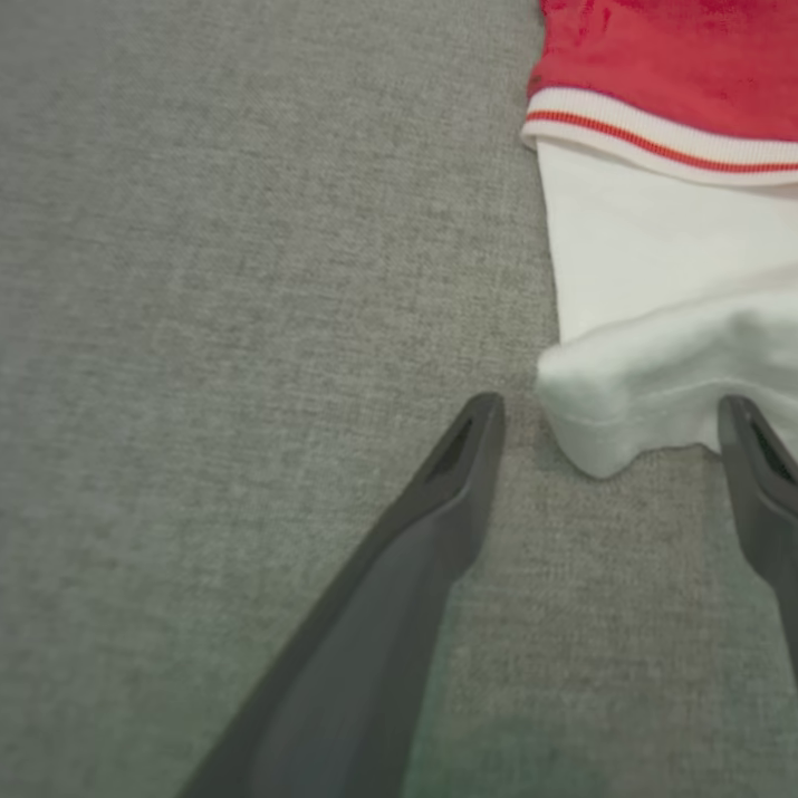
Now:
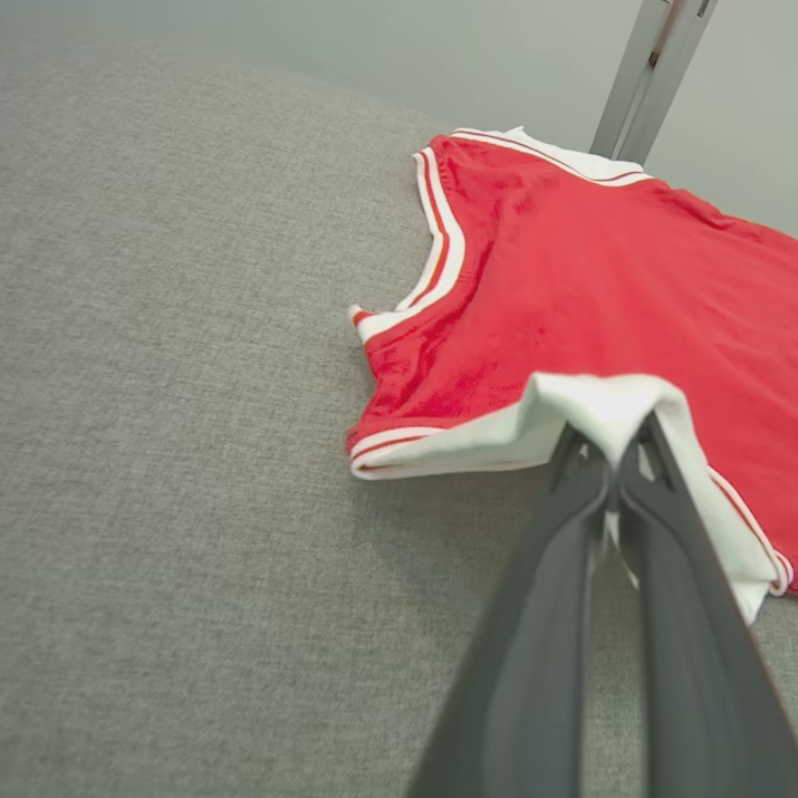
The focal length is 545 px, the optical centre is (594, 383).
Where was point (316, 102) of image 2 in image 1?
out of view
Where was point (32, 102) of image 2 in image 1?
out of view
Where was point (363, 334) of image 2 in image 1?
moved
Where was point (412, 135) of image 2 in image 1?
out of view
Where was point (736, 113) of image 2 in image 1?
out of view
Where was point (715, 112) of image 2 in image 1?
out of view
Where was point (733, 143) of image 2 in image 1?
out of view
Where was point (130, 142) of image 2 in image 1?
out of view
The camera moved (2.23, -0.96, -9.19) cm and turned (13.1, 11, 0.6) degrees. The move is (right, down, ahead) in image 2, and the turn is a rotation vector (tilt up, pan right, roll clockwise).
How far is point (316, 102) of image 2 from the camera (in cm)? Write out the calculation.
Match in image 1: out of view, so can't triangulate
Depth: about 35.1 cm
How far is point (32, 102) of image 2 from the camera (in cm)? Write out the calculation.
Match in image 1: out of view, so can't triangulate
Depth: about 25.2 cm
